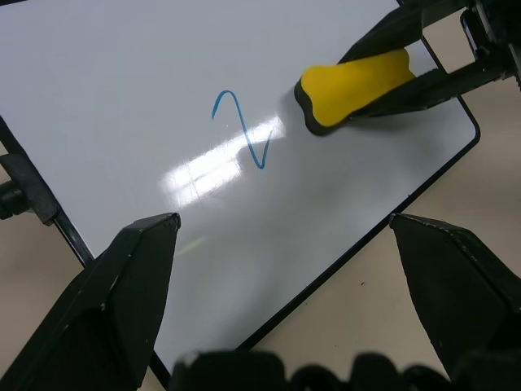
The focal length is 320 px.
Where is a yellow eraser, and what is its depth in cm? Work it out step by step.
Position in the image: (334, 91)
Opposite edges: (304, 110), (402, 48)
Size in the image = √((402 - 304)² + (110 - 48)²) = 116 px
Actual size ≈ 6.6 cm
Distance = focal length · actual size / size in the image = 320 · 6.6 / 116 = 18.2 cm
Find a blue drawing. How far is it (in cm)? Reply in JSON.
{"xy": [261, 166], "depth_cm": 17.6}
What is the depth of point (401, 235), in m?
0.100
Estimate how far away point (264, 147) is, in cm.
17.9
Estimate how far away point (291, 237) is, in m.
0.173
